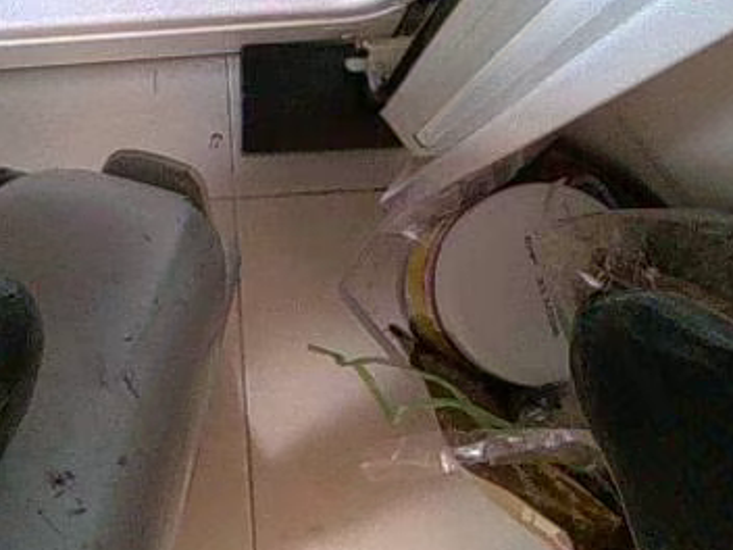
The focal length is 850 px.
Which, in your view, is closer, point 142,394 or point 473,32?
point 142,394

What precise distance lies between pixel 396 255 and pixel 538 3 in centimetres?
32.9

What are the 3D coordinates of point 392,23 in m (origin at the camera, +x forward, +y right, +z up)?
(0.425, 0.013, 0.127)

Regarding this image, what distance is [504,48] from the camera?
0.271 meters

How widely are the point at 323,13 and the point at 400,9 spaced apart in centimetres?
4.2

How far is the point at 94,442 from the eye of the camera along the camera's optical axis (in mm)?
111

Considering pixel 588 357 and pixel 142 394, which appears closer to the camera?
pixel 588 357

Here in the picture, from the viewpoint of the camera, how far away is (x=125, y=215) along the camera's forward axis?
181 mm

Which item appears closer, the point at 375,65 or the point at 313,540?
the point at 375,65

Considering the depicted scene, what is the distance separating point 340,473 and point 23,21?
0.349 meters

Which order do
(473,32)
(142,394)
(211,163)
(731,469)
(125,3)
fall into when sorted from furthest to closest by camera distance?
(211,163)
(125,3)
(473,32)
(142,394)
(731,469)

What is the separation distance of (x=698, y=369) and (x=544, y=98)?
0.573 ft

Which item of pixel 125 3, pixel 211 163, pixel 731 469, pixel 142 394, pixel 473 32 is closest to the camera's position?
pixel 731 469

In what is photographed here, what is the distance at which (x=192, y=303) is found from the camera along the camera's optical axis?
0.543 ft

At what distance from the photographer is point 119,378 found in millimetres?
126

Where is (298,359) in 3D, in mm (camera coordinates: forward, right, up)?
(564, -46, -56)

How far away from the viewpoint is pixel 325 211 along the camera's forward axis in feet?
1.824

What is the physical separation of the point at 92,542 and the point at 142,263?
0.241 feet

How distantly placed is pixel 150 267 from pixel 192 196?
0.216 ft

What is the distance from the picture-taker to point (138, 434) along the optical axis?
0.392ft

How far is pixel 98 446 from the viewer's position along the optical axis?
0.365 ft

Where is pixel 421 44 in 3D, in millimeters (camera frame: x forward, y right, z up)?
(368, 24, 100)

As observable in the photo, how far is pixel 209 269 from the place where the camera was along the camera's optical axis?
0.606 ft
